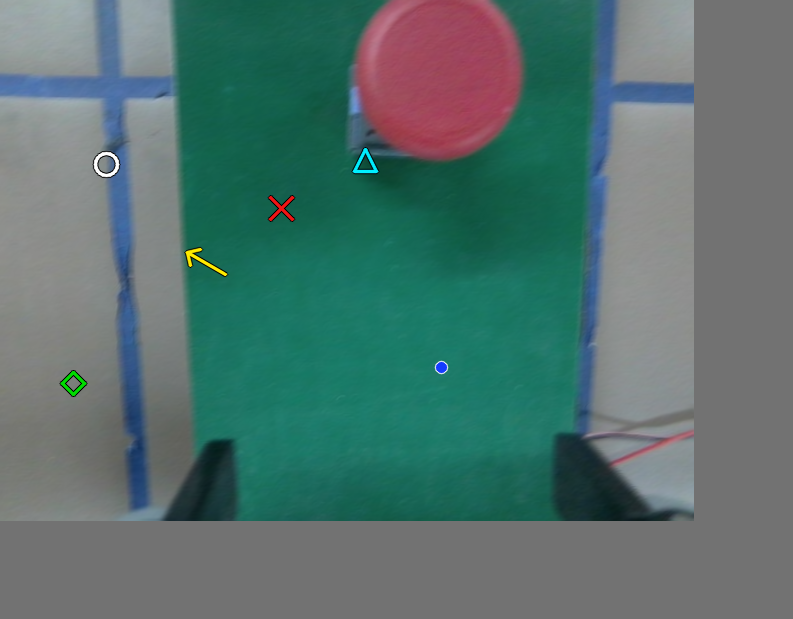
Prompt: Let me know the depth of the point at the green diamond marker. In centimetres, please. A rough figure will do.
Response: That's 27cm.

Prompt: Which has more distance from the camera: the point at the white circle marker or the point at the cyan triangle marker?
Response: The point at the white circle marker is the more distant one.

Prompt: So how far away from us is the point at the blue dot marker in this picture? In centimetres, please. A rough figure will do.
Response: It's about 20cm away.

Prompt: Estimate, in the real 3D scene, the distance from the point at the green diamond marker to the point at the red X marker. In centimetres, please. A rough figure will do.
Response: Just about 16cm.

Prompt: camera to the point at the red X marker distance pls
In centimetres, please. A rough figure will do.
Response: 19cm or so.

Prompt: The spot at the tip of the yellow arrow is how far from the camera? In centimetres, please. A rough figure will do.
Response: The spot at the tip of the yellow arrow sits about 19cm away.

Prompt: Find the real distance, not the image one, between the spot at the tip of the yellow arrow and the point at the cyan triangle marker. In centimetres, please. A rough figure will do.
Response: I get 7cm.

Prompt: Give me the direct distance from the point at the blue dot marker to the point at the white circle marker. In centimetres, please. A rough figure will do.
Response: Close to 18cm.

